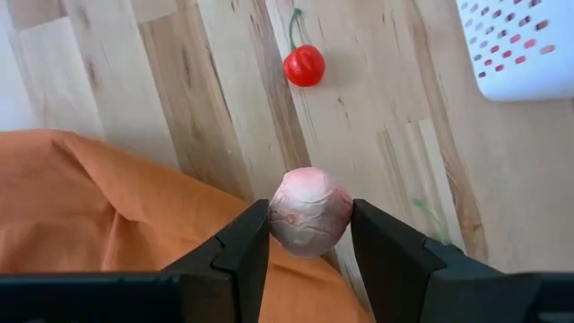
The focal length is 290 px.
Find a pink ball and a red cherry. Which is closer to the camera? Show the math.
Pink ball: pixel (309, 211), depth: about 9.7 cm
Red cherry: pixel (304, 65), depth: about 17.8 cm
Depths: 9.7 < 17.8
Closer: pink ball
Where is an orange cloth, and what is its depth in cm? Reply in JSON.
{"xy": [89, 206], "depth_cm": 19.3}
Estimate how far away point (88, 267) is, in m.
0.192
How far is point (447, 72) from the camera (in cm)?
19.6
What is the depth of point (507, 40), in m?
0.154
